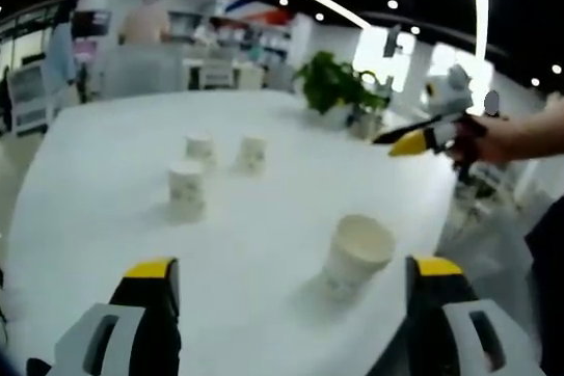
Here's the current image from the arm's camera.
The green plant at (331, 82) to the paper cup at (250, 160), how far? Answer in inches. about 19.1 inches
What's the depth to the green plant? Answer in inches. about 29.4 inches
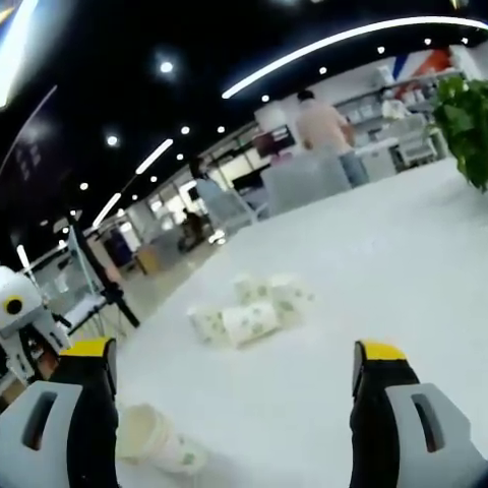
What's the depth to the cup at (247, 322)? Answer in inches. about 12.8 inches
